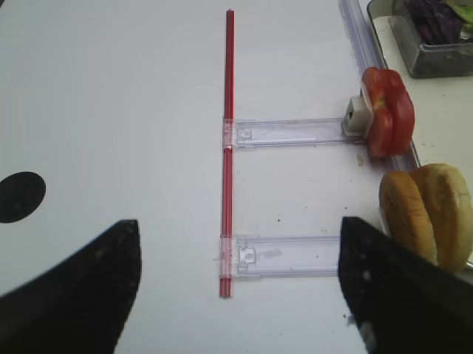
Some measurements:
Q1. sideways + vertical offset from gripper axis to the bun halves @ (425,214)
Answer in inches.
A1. 5.0 inches to the right and 2.1 inches down

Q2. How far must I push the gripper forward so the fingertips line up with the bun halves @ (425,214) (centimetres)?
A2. 11.1 centimetres

